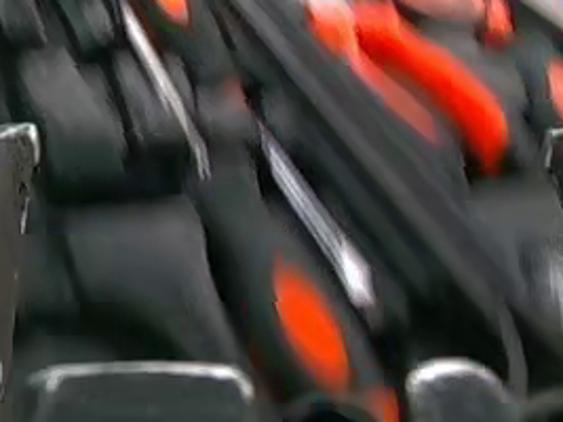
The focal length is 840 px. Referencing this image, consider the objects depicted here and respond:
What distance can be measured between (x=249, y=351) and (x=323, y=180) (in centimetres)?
7.2

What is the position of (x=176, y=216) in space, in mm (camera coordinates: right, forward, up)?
(-28, 218, -1)

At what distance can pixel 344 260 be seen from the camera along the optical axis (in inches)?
8.93

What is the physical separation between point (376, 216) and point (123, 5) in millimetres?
131

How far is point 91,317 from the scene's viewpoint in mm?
189

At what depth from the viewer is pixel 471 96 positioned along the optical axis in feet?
0.965

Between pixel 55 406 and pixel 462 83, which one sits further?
pixel 462 83

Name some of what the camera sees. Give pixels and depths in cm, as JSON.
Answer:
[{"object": "case", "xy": [81, 114], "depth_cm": 23.7}]

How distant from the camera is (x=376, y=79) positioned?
30.2cm

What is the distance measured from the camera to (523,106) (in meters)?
0.308

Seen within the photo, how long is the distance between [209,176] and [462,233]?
73mm

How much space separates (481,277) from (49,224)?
11.4 cm

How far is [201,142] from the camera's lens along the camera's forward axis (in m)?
0.248

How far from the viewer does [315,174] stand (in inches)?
9.93

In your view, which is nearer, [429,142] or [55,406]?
[55,406]

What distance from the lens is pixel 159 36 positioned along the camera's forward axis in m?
0.289

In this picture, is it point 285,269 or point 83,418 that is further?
point 285,269

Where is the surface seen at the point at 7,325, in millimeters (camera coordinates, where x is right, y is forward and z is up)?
(-30, 89, -12)
